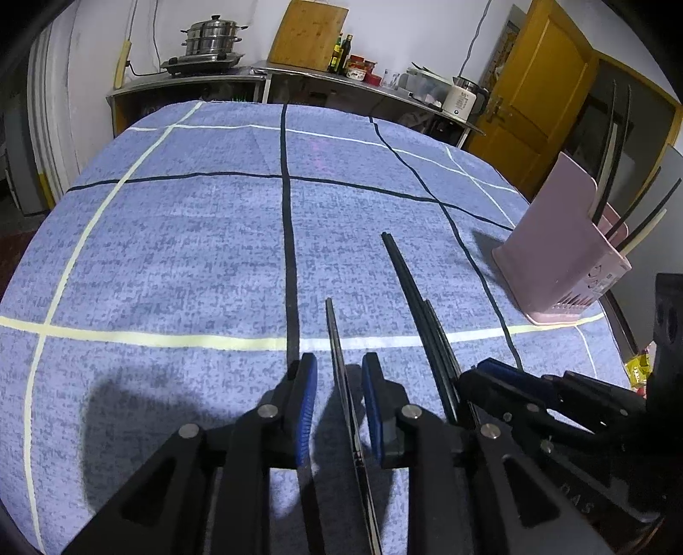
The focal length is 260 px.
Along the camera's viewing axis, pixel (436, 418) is 7.2 cm out.
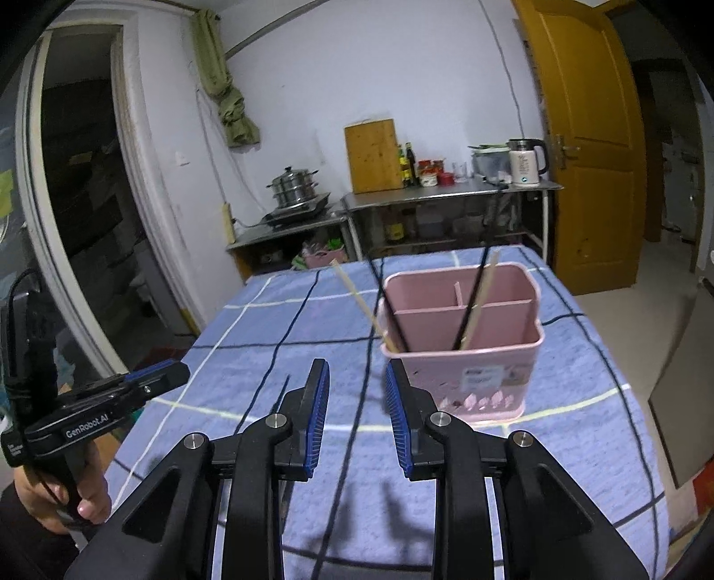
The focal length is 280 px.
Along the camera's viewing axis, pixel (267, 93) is 135.2 cm out.
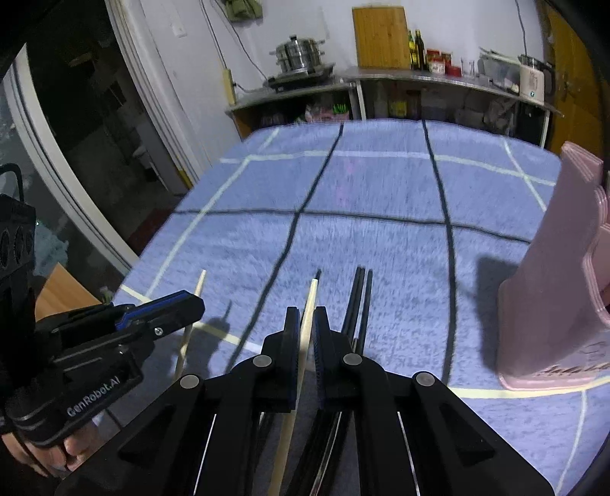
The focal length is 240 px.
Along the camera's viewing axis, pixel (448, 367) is 12.9 cm out.
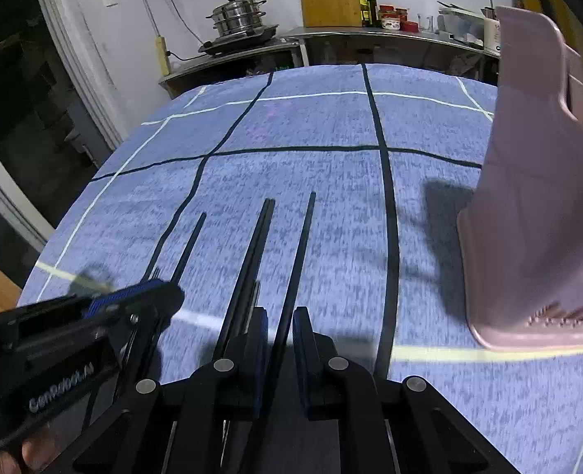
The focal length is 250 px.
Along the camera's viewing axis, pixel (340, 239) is 14.8 cm out.
